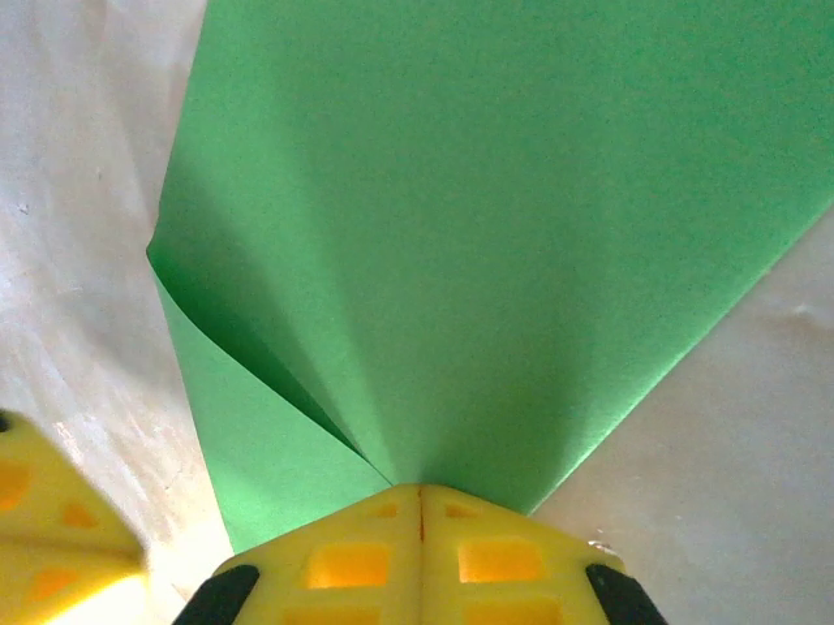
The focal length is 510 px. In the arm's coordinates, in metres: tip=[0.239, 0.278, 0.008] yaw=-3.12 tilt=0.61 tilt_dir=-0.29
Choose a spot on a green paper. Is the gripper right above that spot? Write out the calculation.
Green paper: pixel (459, 220)
Spot straight below the gripper: (423, 508)
Gap right in the picture ≈ 0.007 m
Gap up in the picture ≈ 0.053 m
Picture right, in the arm's axes = (cos(yaw), sin(yaw)) = (cos(-3.12), sin(-3.12)) = (-1.000, -0.022)
Picture up, in the arm's axes = (-sin(yaw), cos(yaw)) = (0.022, -1.000)
Move = gap right × picture right + gap up × picture up = 0.007 × (-1.000, -0.022) + 0.053 × (0.022, -1.000) = (-0.006, -0.053) m
Target = tip + move = (0.239, 0.278) + (-0.006, -0.053) = (0.233, 0.225) m
Distance to move = √((-0.006)² + (-0.053)²) = 0.053 m
Lined up (within 0.02 m)? 0.053 ≥ 0.02, so no
